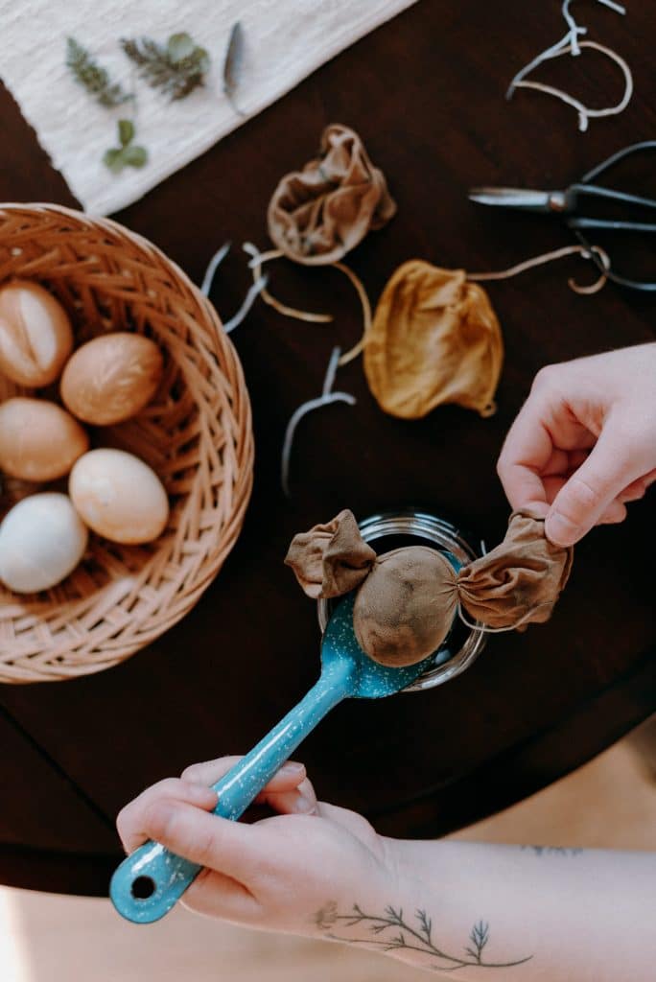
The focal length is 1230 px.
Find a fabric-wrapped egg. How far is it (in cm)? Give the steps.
Position in the image: (406, 606)
Edges: (379, 662), (433, 549)
Size in pixels = sqrt((433 - 379)^2 + (662 - 549)^2) = 125 px
Actual size ≈ 5.4 cm
Distance from the camera = focal length * actual size / size in pixels = 1230 * 5.4 / 125 = 53.1 cm
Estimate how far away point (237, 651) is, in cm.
69.7
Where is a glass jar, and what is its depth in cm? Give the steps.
Position in the image: (437, 539)
Edges: (402, 509), (455, 675)
Size in pixels = sqrt((455 - 402)^2 + (675 - 509)^2) = 174 px
Actual size ≈ 9.2 cm
Distance from the camera = focal length * actual size / size in pixels = 1230 * 9.2 / 174 = 65.0 cm
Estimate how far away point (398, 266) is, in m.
0.70
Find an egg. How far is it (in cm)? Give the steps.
Position in the image: (112, 377)
Edges: (67, 408), (157, 346)
Size in pixels = sqrt((157 - 67)^2 + (408 - 346)^2) = 109 px
Actual size ≈ 5.9 cm
Distance from the camera = focal length * actual size / size in pixels = 1230 * 5.9 / 109 = 66.6 cm
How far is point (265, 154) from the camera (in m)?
0.70
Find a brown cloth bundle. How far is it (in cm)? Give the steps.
Position in the image: (431, 585)
Edges: (300, 583), (564, 585)
Size in pixels = sqrt((564 - 300)^2 + (585 - 583)^2) = 264 px
Actual size ≈ 11.5 cm
Distance from the camera = focal length * actual size / size in pixels = 1230 * 11.5 / 264 = 53.6 cm
